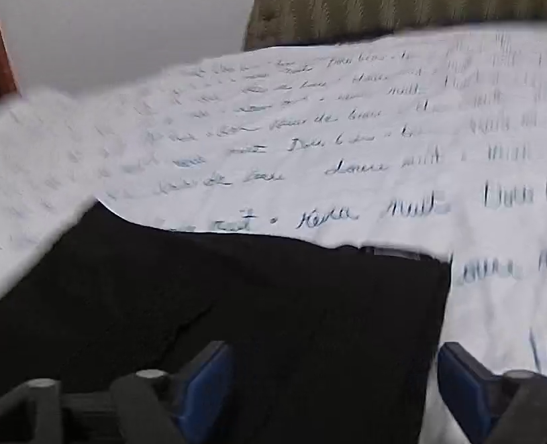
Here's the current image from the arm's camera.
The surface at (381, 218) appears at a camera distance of 299 mm.
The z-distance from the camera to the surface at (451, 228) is 271 mm.
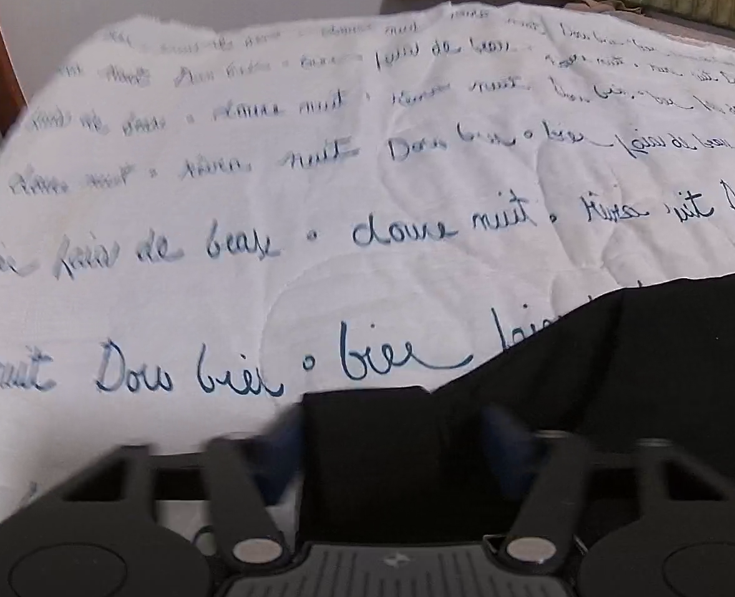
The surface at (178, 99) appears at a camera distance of 293 mm.
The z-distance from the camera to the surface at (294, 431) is 119 mm.
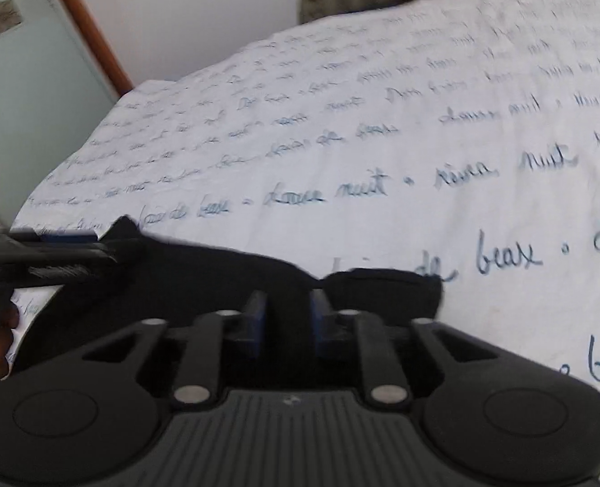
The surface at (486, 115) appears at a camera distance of 221 mm.
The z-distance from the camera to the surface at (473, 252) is 152 mm.
